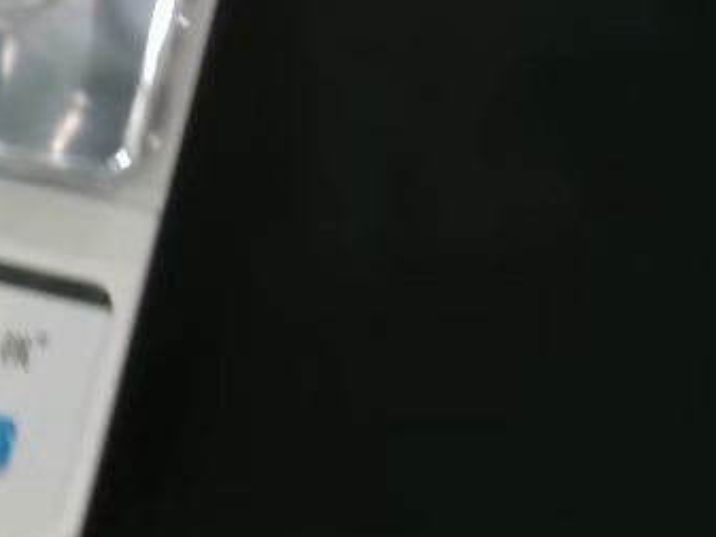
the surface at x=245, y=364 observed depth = 376 mm
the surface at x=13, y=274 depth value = 309 mm
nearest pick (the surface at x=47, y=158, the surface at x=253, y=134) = the surface at x=47, y=158
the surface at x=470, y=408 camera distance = 389 mm
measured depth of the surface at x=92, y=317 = 312 mm
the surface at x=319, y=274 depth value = 393 mm
